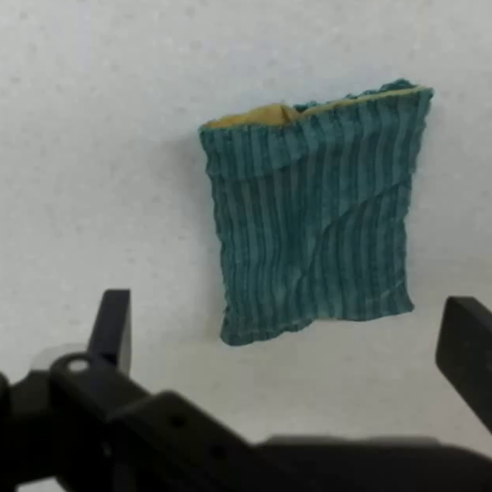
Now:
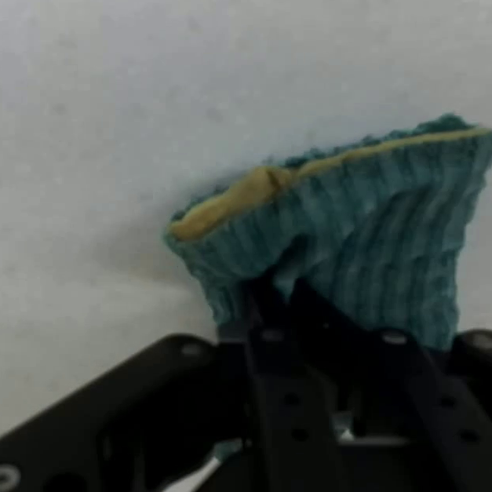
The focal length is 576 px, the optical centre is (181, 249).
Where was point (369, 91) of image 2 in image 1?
[488, 302]
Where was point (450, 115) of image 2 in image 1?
moved
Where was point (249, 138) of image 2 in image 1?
[417, 325]
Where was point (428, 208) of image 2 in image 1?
moved
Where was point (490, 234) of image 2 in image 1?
out of view
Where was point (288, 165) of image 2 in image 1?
moved
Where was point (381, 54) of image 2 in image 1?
out of view
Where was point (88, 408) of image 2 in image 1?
on the gripper
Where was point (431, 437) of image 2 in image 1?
on the gripper
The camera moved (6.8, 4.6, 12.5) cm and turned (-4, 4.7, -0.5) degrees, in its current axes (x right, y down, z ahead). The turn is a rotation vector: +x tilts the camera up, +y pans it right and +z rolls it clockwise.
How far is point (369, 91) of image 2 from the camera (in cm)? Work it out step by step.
Same point in image 1: (488, 302)
Lens distortion: small
Corrected for the turn = (488, 302) rotated by (4, -4.7, 0.5) degrees = (428, 263)
Shift in y = 263 − 91 = 172 px
Pixels from centre = 263 − 249 = 14 px
Depth = (focal length × move down − pixels from centre × move ahead) ÷ shift = (576 × 4.6 − 14 × 12.5) ÷ 172 = (2649.6 − 175) ÷ 172 = 2474.6 ÷ 172 = 14.4 cm
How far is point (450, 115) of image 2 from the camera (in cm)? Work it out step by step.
Same point in image 1: it moved, so can't triangulate
Depth ≈ 14.3 cm
